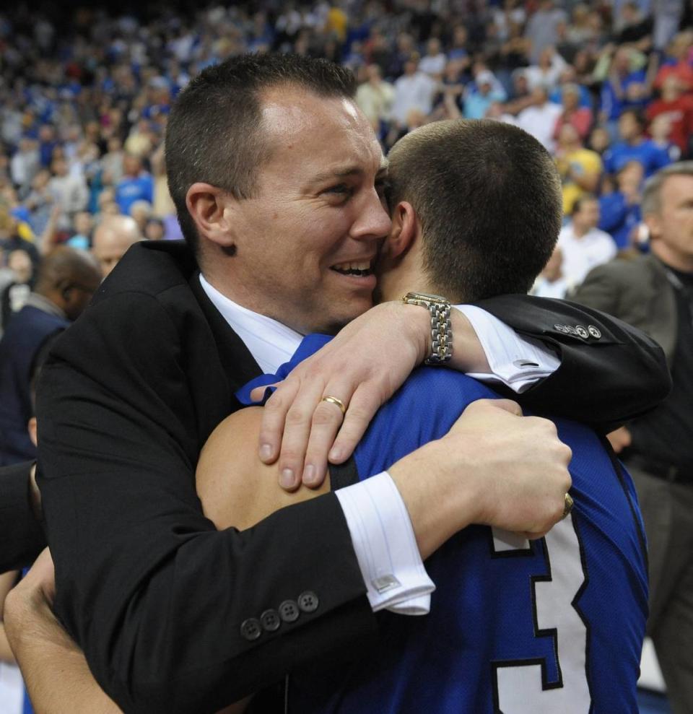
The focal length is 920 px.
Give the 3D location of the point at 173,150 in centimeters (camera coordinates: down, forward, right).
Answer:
(-39, 174, -33)

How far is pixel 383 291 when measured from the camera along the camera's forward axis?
5.32 ft

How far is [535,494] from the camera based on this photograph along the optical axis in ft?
3.74

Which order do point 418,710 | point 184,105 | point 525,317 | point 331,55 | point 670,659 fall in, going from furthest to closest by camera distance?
1. point 331,55
2. point 670,659
3. point 184,105
4. point 525,317
5. point 418,710

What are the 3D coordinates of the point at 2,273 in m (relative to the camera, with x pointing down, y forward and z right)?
(-0.88, 9.59, -3.60)

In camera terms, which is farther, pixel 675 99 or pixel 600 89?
pixel 600 89

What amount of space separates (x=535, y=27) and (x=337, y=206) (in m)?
11.5

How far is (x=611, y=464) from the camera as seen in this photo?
1.42m

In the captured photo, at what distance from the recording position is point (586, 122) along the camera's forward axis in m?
9.73

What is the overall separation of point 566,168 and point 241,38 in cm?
991

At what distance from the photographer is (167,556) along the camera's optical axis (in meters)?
1.05

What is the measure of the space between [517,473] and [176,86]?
16.7 metres

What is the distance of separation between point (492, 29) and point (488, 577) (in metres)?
12.7

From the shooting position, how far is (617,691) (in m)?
1.28

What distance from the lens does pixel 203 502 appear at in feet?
3.91

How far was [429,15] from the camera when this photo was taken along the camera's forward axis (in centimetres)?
1396

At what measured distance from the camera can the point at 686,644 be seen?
3.30 m

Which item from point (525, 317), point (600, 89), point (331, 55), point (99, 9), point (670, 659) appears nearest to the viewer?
point (525, 317)

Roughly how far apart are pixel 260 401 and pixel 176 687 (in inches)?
16.8

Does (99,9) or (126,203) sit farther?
(99,9)

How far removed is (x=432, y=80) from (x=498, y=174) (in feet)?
37.3

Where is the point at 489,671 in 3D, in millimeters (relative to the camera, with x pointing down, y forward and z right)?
(398, 1159, 180)
